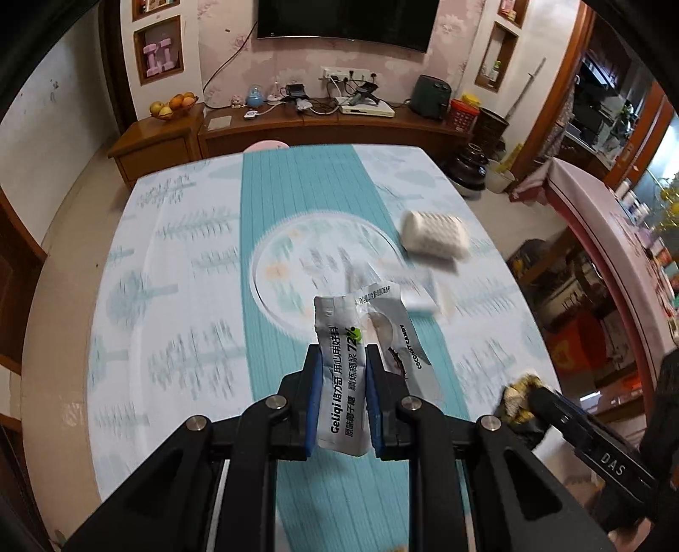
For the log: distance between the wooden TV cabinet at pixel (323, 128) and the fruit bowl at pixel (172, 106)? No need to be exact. around 0.84 m
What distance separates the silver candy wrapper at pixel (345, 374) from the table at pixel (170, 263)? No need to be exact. around 0.32 m
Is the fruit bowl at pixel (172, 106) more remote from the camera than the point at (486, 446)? yes
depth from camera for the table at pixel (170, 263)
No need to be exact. around 0.31 m
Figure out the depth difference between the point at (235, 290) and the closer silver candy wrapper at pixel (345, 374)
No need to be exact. around 0.19 m
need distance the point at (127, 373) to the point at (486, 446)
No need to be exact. around 0.35 m
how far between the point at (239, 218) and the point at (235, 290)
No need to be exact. around 0.13 m
